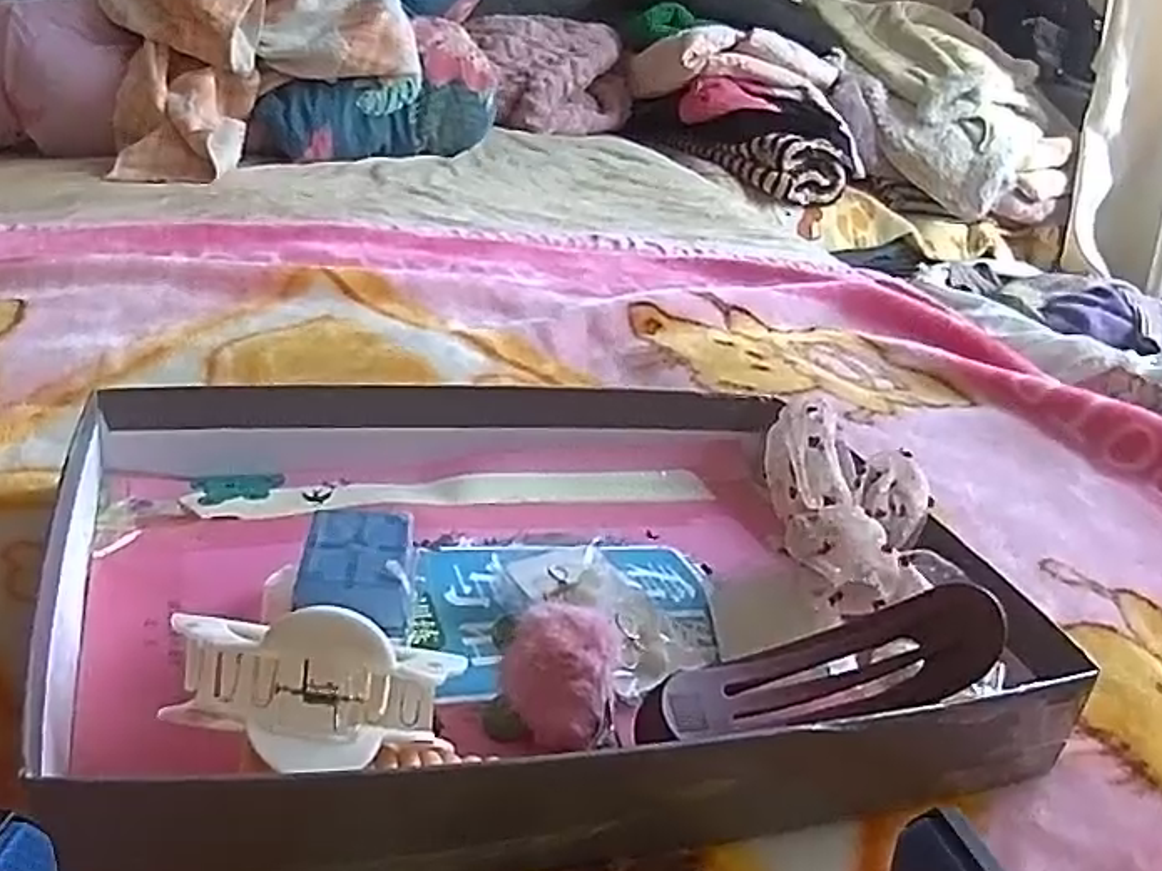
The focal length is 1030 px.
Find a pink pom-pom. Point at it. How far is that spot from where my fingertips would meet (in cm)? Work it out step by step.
Where the fingertips would meet: pixel (463, 809), depth ~ 13.1 cm
Pink pom-pom: pixel (555, 672), depth ~ 26.6 cm
Forward = object depth - fingertip depth = 26.6 - 13.1 = 13.5 cm
Right of the fingertips ~ 2.4 cm
Down from the fingertips ~ 0.0 cm
Distance = sqrt(forward**2 + right**2 + down**2) = sqrt(13.5**2 + 2.4**2 + 0.0**2) = 13.7 cm
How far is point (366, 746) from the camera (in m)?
0.236
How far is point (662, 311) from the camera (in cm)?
67.7
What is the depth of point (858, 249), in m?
1.623
